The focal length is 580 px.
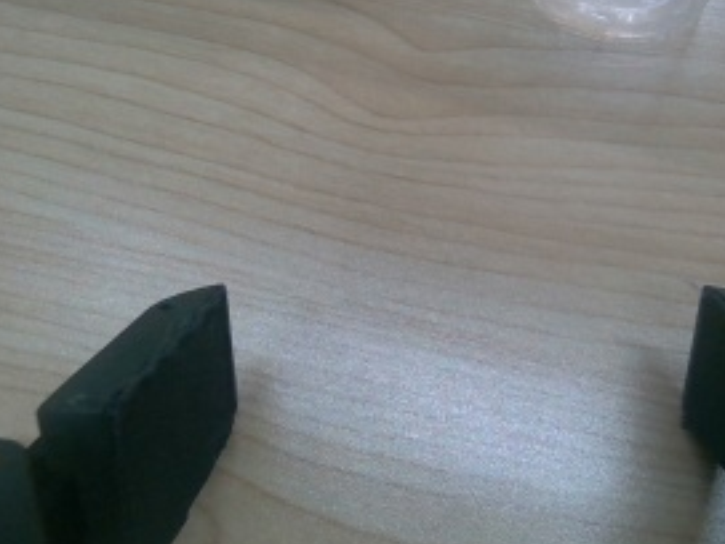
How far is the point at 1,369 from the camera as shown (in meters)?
0.112

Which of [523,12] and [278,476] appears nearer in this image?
[278,476]

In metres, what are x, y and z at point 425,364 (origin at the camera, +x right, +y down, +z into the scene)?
(0.012, 0.017, 0.106)

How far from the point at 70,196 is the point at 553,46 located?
120mm

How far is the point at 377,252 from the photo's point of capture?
0.390 ft

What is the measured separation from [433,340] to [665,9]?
0.112 metres

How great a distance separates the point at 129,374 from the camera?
0.067 meters

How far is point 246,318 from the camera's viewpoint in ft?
0.374

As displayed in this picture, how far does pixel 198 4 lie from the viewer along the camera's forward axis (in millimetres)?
163

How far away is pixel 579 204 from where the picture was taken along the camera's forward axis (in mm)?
121

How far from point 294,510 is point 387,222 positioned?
59mm

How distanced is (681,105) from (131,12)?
144 millimetres

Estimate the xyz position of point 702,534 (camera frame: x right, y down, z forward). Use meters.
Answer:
(0.055, 0.042, 0.088)

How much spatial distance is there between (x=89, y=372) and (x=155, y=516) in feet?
0.061

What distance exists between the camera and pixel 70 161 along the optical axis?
13.7 centimetres

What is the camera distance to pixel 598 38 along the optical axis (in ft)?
0.477

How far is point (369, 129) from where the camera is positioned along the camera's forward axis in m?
0.136

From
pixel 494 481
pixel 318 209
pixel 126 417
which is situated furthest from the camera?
pixel 318 209

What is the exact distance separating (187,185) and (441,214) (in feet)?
0.184

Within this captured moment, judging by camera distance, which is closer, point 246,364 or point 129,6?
point 246,364

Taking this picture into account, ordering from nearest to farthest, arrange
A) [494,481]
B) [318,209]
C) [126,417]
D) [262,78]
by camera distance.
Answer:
[126,417] → [494,481] → [318,209] → [262,78]

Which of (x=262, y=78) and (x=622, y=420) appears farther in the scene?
(x=262, y=78)

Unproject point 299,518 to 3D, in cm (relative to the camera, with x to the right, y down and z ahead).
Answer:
(-1.0, 4.0, 9.5)
